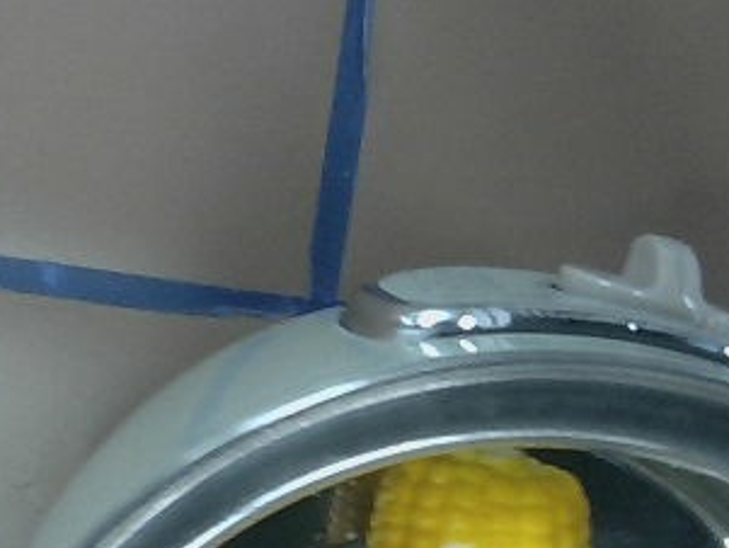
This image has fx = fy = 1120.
Checking: how far is point (x=611, y=444) from my camera right now?
[1] 208 mm
[2] 375 mm
[3] 1223 mm
[4] 678 mm
Answer: [1]
How much distance separates the camera from point (x=88, y=386)?
[1] 184 mm
[2] 105 mm
[3] 325 mm
[4] 59 mm
Answer: [3]
How far away from the viewer does point (x=107, y=8) sit?
[1] 325 mm
[2] 1401 mm
[3] 157 mm
[4] 675 mm
Answer: [1]
Looking at this photo, what's the depth of point (x=90, y=81)?
[1] 457 mm
[2] 325 mm
Answer: [2]
depth of point (x=98, y=321)
[1] 1100 mm
[2] 325 mm
[3] 598 mm
Answer: [2]
Find the depth of point (x=720, y=544).
[1] 287 mm
[2] 198 mm
[3] 137 mm
Answer: [1]
What is the distance between the camera and point (x=30, y=537)?
[1] 114 mm
[2] 324 mm
[3] 229 mm
[4] 162 mm
Answer: [2]
